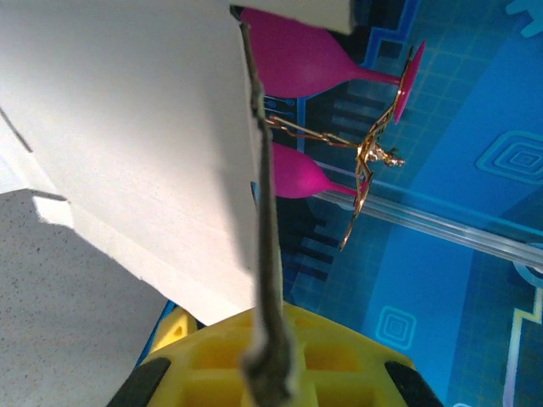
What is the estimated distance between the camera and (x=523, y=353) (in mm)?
680

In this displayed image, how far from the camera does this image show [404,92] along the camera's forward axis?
28.9 centimetres

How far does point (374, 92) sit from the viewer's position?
0.537 metres

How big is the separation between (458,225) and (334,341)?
809 mm

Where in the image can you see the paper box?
(127, 136)

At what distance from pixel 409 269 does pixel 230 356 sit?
77.5 cm

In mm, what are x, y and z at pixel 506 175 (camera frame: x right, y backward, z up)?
(420, -583, 48)

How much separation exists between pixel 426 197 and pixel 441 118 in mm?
248

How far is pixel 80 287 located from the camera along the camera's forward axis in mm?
431

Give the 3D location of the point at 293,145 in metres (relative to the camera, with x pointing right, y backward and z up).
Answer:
(0.052, -0.759, 0.132)

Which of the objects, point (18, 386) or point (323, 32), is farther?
point (18, 386)

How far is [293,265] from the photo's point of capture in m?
0.786

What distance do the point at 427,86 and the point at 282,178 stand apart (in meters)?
0.254

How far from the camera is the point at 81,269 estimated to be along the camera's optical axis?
0.424 m

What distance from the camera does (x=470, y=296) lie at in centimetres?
72.9

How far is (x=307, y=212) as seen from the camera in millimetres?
839

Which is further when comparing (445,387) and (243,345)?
(445,387)

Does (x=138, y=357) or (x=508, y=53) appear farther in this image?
(x=138, y=357)
